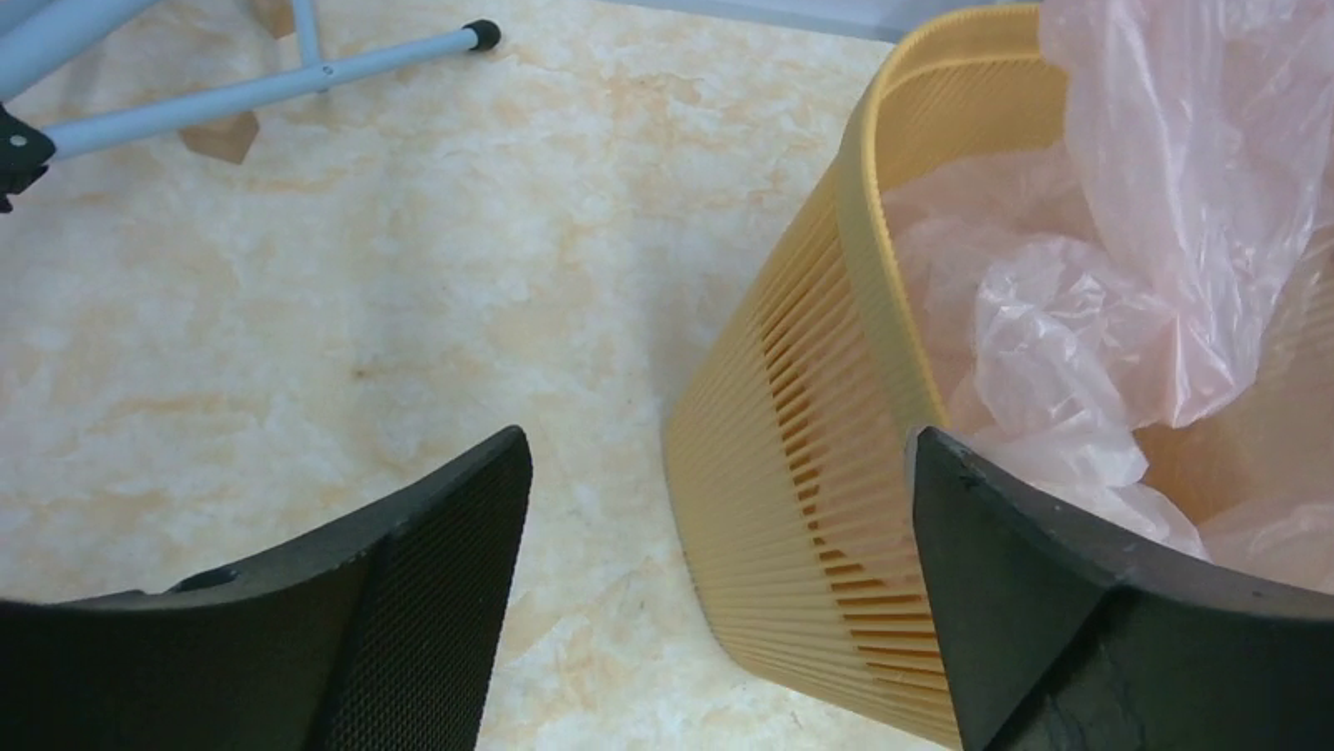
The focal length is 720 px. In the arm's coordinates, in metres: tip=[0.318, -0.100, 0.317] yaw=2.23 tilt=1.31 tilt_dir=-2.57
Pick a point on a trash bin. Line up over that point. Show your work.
Trash bin: at (811, 393)
Spot straight below the gripper: (563, 592)
Gap right in the picture: about 0.055 m
Gap up in the picture: about 0.043 m
Picture right, in the arm's axes = (cos(yaw), sin(yaw)) = (cos(2.23), sin(2.23)) = (-0.612, 0.790)
Picture up, in the arm's axes = (-sin(yaw), cos(yaw)) = (-0.790, -0.612)
Move = gap right * picture right + gap up * picture up = 0.055 * (-0.612, 0.790) + 0.043 * (-0.790, -0.612) = (-0.068, 0.017) m
Target = tip + move = (0.318, -0.100) + (-0.068, 0.017) = (0.250, -0.083) m
Distance to move = sqrt((-0.068)^2 + 0.017^2) = 0.070 m
Lined up already (within 0.02 m)? 0.070 >= 0.02, so no
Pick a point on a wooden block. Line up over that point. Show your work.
Wooden block: at (219, 139)
Spot straight below the gripper: (563, 592)
Gap right in the picture: about -0.233 m
Gap up in the picture: about 0.255 m
Picture right, in the arm's axes = (cos(yaw), sin(yaw)) = (cos(2.23), sin(2.23)) = (-0.612, 0.790)
Picture up, in the arm's axes = (-sin(yaw), cos(yaw)) = (-0.790, -0.612)
Move = gap right * picture right + gap up * picture up = -0.233 * (-0.612, 0.790) + 0.255 * (-0.790, -0.612) = (-0.059, -0.340) m
Target = tip + move = (0.318, -0.100) + (-0.059, -0.340) = (0.259, -0.440) m
Distance to move = sqrt((-0.059)^2 + (-0.340)^2) = 0.345 m
Lined up already (within 0.02 m)? 0.345 >= 0.02, so no
